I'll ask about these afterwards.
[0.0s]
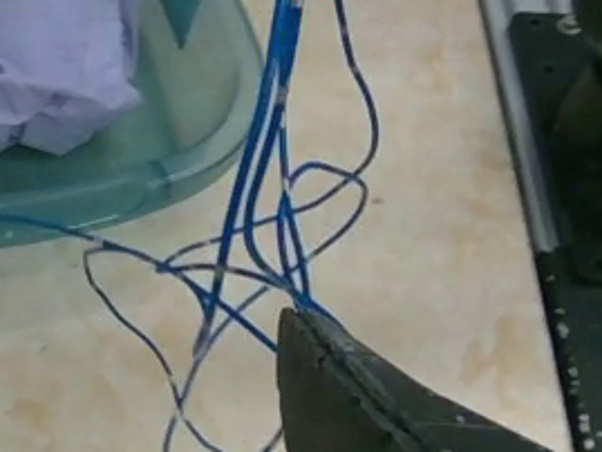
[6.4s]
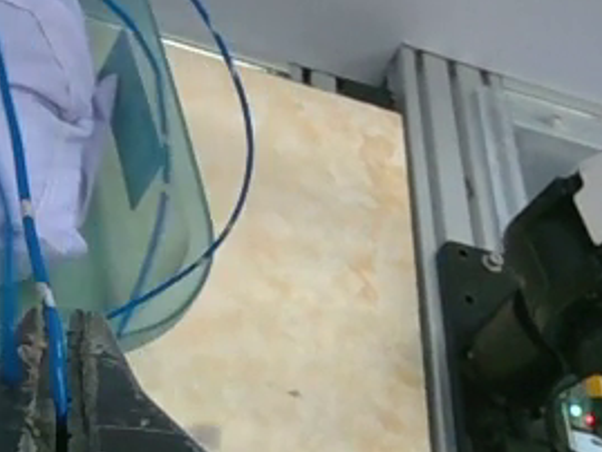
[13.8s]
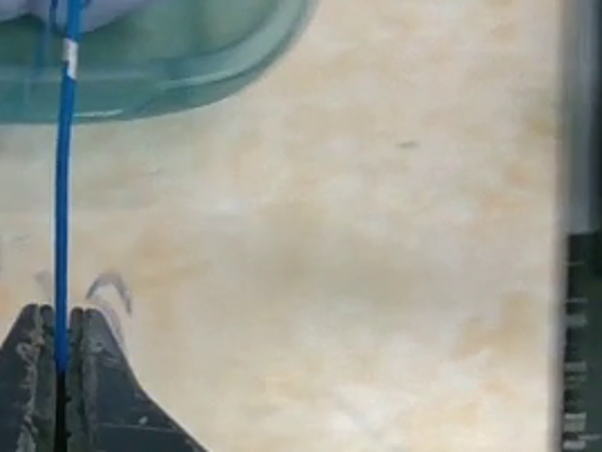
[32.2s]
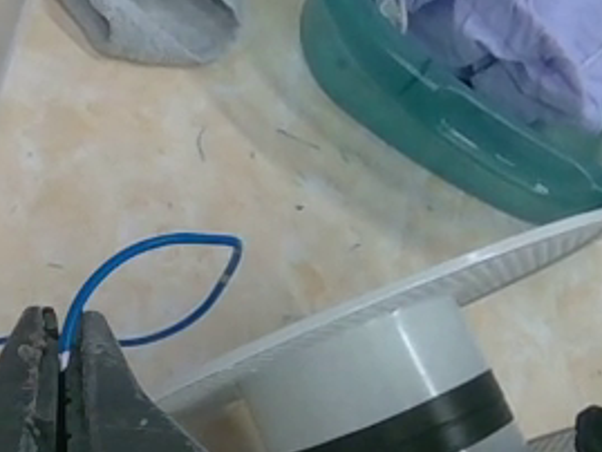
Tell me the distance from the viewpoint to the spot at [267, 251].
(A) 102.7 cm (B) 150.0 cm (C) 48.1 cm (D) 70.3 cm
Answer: (C) 48.1 cm
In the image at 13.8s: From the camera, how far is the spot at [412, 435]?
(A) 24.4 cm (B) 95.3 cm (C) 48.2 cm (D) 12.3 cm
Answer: (C) 48.2 cm
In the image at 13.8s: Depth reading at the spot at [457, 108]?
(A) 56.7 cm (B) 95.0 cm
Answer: (A) 56.7 cm
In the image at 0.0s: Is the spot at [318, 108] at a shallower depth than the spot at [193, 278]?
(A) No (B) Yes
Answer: (A) No
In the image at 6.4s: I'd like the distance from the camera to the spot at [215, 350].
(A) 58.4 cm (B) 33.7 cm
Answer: (A) 58.4 cm
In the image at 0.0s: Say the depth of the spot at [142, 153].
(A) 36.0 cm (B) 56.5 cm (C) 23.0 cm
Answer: (B) 56.5 cm
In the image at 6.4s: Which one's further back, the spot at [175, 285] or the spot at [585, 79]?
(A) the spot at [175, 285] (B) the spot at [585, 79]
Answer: (B) the spot at [585, 79]
